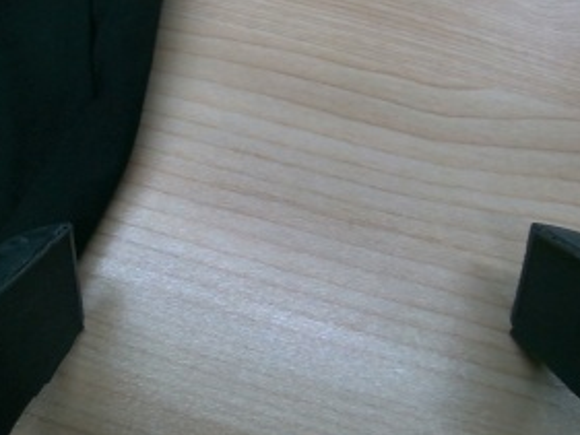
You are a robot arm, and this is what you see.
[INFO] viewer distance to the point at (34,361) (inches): 2.7
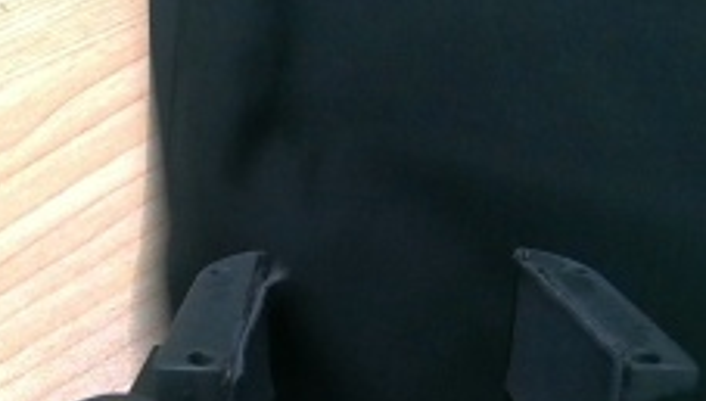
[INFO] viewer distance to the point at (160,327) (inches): 5.4
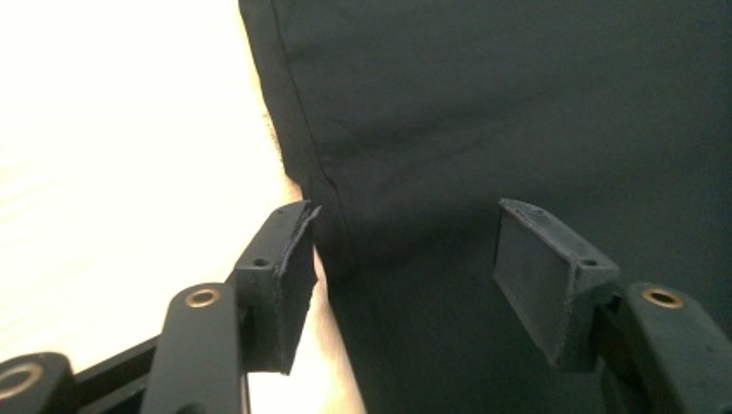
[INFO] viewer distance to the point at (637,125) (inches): 6.4
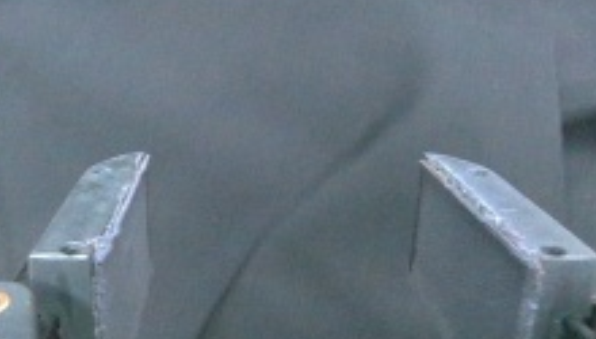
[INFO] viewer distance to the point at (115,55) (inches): 8.0
